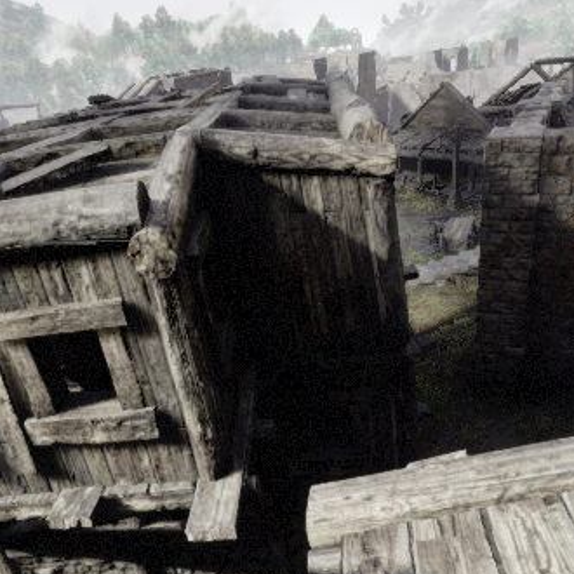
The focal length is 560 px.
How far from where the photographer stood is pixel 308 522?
3280mm

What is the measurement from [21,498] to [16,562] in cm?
458

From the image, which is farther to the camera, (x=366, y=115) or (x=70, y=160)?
(x=366, y=115)

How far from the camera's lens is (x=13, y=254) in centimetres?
485

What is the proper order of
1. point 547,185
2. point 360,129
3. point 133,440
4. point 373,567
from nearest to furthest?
point 373,567
point 133,440
point 360,129
point 547,185

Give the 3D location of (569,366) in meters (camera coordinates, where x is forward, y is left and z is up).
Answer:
(15.77, -7.99, -2.30)

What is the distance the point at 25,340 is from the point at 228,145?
3243 millimetres

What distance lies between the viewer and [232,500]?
534 centimetres

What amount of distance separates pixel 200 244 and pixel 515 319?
40.0 ft

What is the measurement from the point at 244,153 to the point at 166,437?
11.2ft

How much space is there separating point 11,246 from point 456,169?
33209mm

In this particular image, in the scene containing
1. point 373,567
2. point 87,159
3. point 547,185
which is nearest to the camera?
point 373,567

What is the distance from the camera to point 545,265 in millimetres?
15019

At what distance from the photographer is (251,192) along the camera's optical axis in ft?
23.2

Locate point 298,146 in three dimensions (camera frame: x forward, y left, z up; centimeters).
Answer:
(682, -12, 160)

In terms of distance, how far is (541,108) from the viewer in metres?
17.1

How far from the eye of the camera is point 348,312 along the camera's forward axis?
24.3 feet

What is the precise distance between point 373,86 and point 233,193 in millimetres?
60489

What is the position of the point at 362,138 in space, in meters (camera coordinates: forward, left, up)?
(6.92, -0.89, 1.72)

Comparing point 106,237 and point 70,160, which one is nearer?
point 106,237

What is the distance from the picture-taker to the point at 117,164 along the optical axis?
664 cm

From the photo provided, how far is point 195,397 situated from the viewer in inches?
209
